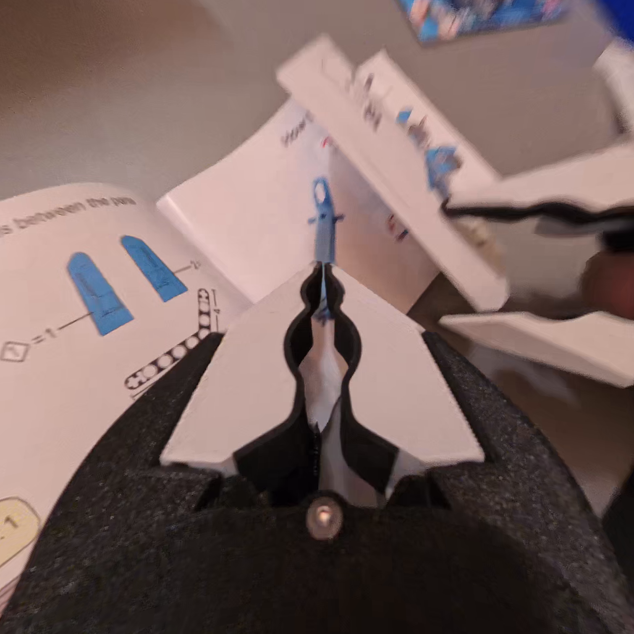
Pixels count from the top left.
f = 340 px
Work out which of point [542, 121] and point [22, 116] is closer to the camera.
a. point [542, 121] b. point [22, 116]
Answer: b
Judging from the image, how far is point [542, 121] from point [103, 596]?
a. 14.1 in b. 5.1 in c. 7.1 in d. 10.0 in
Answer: a
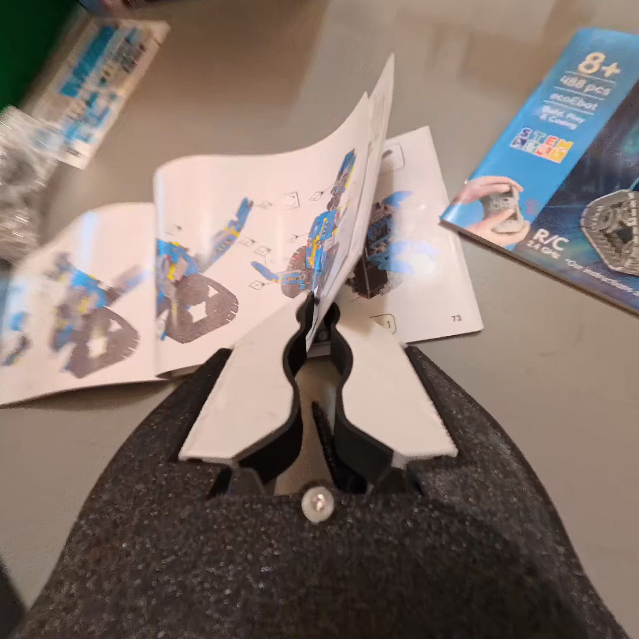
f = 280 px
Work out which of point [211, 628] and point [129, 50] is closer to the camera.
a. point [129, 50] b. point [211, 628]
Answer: b
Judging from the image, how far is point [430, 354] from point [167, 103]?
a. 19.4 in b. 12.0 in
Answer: b
